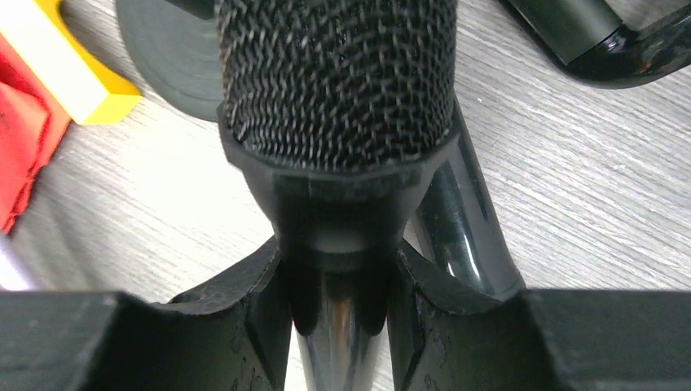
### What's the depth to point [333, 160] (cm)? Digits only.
6.9

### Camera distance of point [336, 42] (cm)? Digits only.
6.1

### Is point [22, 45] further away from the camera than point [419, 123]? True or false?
true

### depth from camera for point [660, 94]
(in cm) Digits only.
15.7

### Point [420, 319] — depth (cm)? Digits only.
4.2

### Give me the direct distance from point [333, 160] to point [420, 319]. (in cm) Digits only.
3.6

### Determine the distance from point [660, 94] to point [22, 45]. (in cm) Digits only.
30.4

